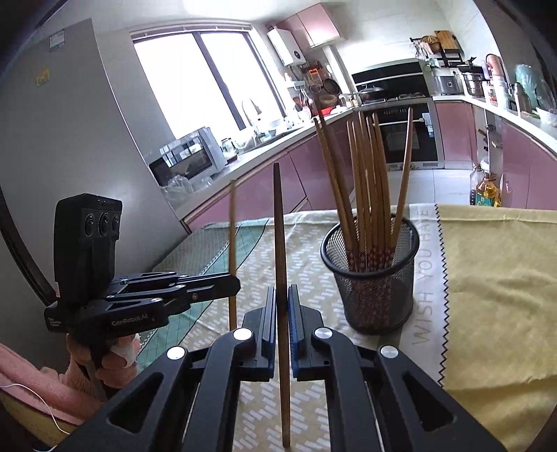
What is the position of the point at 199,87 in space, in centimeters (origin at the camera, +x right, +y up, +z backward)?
(-66.7, 127.5, -133.8)

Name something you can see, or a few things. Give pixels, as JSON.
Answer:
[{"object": "black mesh cup", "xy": [376, 282]}, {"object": "yellow cloth", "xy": [494, 284]}]

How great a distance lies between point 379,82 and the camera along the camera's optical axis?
68.47 inches

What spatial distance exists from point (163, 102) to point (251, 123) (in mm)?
743

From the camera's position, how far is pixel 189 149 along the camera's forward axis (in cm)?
86.6

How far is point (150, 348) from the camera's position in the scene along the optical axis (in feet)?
0.979

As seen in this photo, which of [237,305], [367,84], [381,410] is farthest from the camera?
[367,84]

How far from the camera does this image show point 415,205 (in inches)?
12.01

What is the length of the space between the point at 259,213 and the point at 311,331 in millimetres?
946

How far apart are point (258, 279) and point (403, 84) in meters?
2.604

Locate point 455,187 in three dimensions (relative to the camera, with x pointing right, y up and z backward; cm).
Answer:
(157.2, 48.0, -139.1)

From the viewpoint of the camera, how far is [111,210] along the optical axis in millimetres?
151

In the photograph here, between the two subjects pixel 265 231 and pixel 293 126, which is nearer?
pixel 265 231

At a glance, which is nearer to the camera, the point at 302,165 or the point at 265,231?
the point at 265,231

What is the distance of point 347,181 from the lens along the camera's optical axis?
5.966 feet

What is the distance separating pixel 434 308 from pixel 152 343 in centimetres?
43.6

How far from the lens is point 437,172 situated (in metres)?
1.698

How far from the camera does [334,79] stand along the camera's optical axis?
7.018ft
